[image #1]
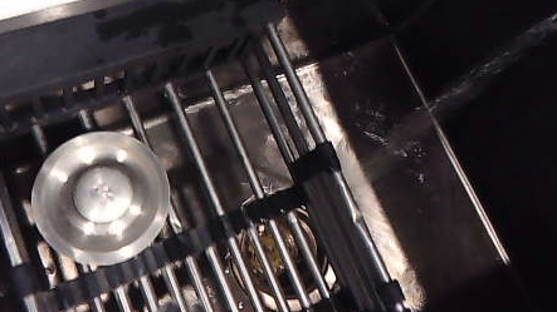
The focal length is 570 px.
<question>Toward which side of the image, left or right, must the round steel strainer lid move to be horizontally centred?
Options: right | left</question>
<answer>right</answer>
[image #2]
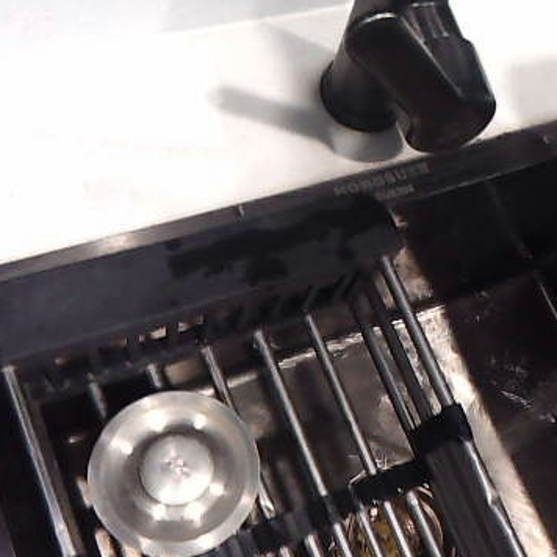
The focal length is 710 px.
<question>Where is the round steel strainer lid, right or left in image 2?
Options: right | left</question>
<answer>left</answer>
